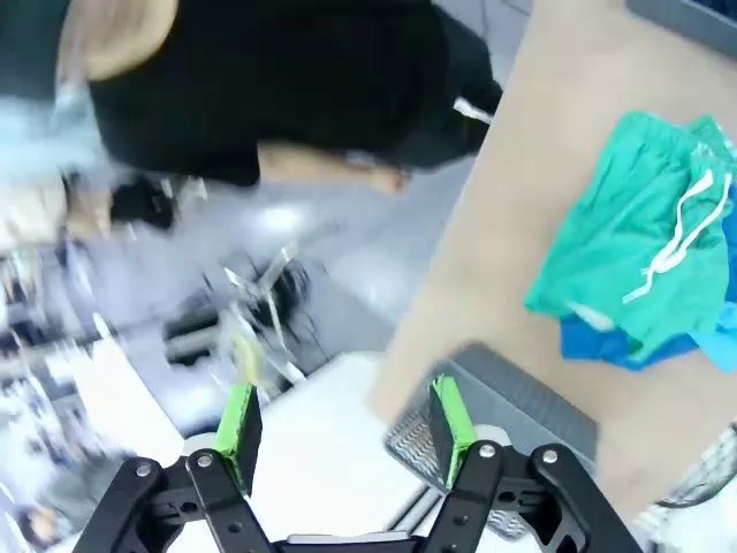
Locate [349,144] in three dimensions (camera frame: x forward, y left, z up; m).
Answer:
(0.683, 0.033, 0.225)

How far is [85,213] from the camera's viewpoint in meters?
2.227

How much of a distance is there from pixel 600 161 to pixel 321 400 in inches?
56.25

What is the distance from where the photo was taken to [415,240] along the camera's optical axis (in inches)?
66.60

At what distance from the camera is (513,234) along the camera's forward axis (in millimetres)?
614

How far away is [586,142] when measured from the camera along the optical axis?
52.0 centimetres

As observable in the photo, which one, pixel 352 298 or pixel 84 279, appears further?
pixel 84 279

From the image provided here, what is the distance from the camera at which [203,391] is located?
267.8 cm

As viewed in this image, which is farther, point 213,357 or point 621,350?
point 213,357

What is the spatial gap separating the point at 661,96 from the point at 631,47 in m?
0.082

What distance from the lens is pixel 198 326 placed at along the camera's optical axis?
2443 mm

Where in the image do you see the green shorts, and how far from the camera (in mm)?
[645, 255], 398 mm

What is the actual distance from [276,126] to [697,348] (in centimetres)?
69.0

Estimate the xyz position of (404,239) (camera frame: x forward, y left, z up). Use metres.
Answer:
(1.718, -0.148, 0.161)

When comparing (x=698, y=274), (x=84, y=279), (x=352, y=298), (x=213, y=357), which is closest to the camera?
(x=698, y=274)

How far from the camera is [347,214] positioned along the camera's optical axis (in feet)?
6.104

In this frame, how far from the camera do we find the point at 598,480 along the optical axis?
59.4 centimetres

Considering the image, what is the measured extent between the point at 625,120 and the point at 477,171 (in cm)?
24.6
